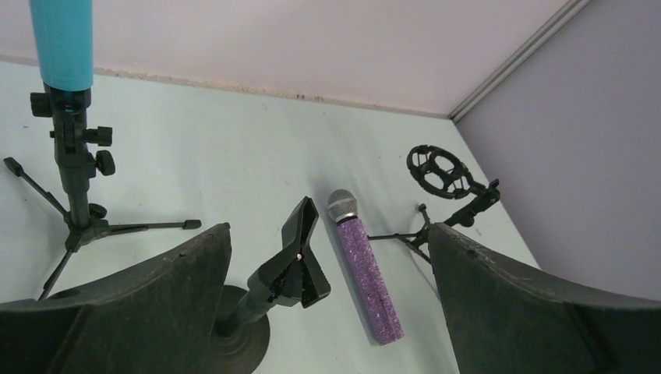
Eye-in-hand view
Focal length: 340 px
### How far left or right of the fingertips is the black tripod stand at (58, 104)?
a. 20 centimeters to the left
b. 20 centimeters to the right
a

### tcp to the black tripod stand at (58, 104) along the approach axis, how far
a. 12 centimeters
b. 21 centimeters
a

### Under 73 centimeters from my fingertips to the purple glitter microphone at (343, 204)?
a. Yes
b. No
a

